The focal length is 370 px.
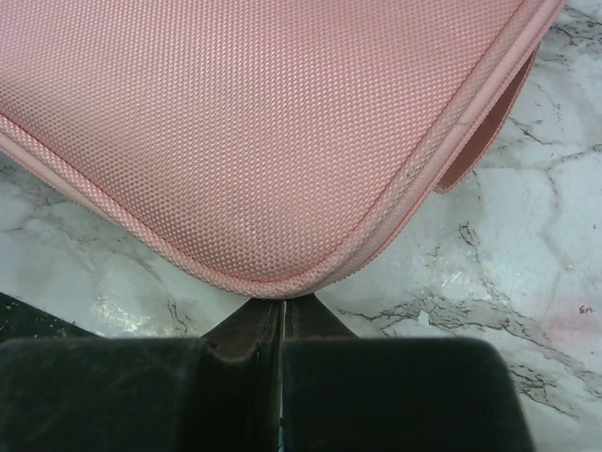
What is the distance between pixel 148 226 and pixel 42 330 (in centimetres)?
15.0

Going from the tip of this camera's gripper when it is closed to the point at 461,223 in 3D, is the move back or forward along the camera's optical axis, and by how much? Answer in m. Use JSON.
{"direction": "forward", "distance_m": 0.049}

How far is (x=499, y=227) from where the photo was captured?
19.7 centimetres

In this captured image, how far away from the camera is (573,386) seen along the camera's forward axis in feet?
0.59

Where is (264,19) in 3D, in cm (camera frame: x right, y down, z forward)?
(-1.2, -6.2, 10.9)

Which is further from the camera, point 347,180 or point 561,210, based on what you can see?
point 561,210

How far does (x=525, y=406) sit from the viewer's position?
180 millimetres

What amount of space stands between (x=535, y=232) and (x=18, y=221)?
0.947 feet

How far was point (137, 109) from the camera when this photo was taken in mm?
106

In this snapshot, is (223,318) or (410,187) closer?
(410,187)

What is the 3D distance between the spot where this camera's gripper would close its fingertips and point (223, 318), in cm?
6.5

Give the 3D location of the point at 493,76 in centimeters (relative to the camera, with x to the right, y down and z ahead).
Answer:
(5.2, -4.2, 10.0)

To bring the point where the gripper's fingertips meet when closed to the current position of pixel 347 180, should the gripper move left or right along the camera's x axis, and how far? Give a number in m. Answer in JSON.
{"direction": "right", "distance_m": 0.018}

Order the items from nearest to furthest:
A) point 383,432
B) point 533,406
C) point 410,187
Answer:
1. point 383,432
2. point 410,187
3. point 533,406

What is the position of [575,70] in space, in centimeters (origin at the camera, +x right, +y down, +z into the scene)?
(15.7, -9.1, 21.1)

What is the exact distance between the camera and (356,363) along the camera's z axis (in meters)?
0.03

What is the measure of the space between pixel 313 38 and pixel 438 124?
44 mm

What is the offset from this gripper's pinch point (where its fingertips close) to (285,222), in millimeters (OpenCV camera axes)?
(1, -21, -50)

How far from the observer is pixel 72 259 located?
0.671 feet

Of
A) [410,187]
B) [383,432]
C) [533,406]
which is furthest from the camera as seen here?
[533,406]

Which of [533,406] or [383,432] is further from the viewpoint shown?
[533,406]

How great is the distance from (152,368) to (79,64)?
112 millimetres

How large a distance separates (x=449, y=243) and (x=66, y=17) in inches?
7.39

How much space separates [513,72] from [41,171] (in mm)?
140

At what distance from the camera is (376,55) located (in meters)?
0.10

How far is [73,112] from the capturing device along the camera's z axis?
10.7 centimetres

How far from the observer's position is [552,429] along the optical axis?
17.8 centimetres
